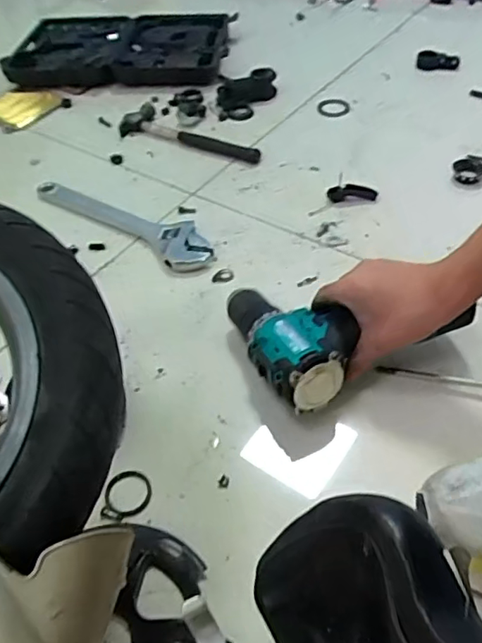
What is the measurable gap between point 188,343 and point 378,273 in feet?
0.696

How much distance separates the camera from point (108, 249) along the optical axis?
2.284 feet

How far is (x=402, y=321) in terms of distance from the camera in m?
0.461

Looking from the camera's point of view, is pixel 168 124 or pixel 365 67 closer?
pixel 168 124

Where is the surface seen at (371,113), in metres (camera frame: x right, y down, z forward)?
(0.203, -0.321, 0.890)

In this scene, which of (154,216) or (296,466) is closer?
(296,466)

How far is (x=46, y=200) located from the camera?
761mm

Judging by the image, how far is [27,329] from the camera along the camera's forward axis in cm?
31.4

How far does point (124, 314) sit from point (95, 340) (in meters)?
0.304

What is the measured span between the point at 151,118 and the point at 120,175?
0.142m

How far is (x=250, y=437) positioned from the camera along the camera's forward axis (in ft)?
1.650

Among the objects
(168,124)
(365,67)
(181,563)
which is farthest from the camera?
(365,67)

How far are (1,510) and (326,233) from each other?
1.694 feet

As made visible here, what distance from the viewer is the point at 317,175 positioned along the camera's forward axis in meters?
0.773

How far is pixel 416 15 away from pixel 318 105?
41.4 cm

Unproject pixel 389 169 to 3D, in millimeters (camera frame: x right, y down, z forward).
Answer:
(199, -203, 766)

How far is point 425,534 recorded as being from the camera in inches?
8.21

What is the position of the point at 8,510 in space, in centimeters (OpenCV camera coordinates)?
(-11.1, 9.0, 26.2)

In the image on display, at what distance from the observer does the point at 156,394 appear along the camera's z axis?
54.1 centimetres

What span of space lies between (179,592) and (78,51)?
92.7 cm

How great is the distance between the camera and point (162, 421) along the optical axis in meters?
0.516

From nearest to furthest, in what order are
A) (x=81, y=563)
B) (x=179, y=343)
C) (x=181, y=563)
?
(x=81, y=563)
(x=181, y=563)
(x=179, y=343)

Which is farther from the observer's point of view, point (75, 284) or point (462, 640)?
point (75, 284)
